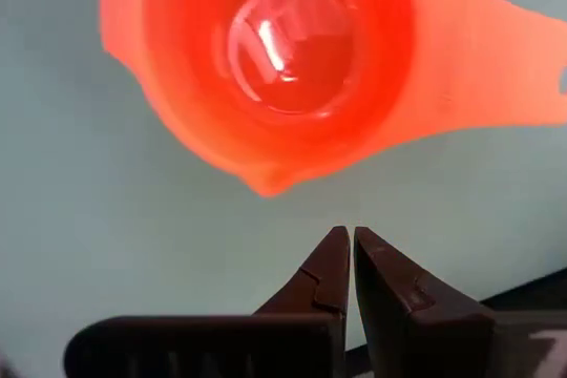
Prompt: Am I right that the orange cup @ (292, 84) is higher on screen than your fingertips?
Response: Yes.

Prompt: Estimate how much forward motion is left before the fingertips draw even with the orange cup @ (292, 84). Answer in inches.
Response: 2.4 inches.

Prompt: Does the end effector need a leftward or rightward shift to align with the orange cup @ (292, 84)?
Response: Left.

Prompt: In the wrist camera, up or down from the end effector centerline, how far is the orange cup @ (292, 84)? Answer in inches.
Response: Up by 1.8 inches.

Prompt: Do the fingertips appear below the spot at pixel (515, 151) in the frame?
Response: Yes.

